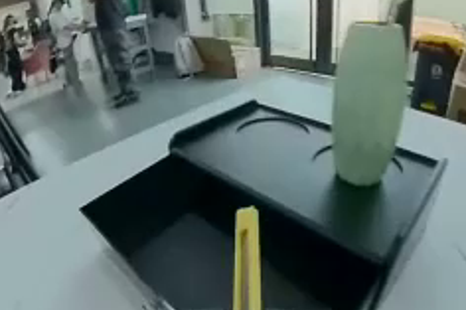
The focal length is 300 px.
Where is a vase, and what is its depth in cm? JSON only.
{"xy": [368, 95], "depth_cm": 20.1}
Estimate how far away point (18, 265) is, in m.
0.267
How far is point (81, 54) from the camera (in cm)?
388.7
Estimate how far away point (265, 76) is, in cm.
320.0
